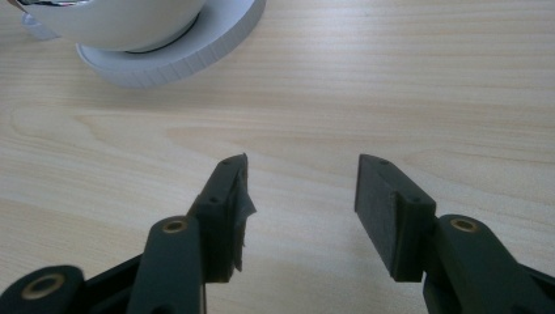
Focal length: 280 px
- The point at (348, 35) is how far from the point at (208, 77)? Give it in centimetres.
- ~10.2 cm
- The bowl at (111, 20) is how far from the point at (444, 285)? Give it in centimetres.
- ~19.7 cm
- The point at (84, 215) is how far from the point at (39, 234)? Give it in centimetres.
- ~2.8 cm
